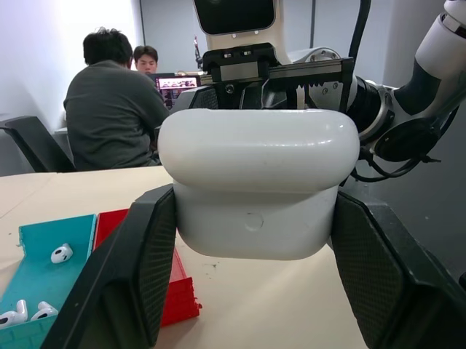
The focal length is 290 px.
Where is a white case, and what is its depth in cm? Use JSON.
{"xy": [255, 182], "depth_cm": 7.7}
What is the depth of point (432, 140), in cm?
29.8
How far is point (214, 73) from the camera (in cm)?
16.5
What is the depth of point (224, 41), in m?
0.162
